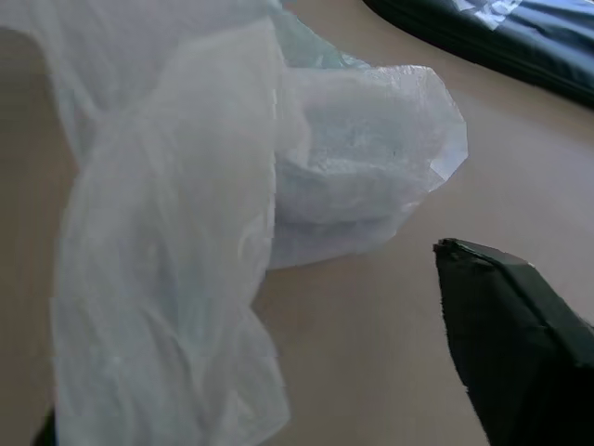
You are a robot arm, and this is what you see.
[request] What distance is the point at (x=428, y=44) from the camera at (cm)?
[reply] 41.1 centimetres
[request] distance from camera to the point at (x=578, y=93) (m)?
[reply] 0.373 metres
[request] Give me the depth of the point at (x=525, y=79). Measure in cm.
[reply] 38.0 centimetres
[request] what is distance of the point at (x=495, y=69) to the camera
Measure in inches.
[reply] 15.2 inches
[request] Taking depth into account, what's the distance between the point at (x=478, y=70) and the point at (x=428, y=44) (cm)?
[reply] 6.5 centimetres
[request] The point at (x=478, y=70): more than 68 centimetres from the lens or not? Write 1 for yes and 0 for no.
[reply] 0
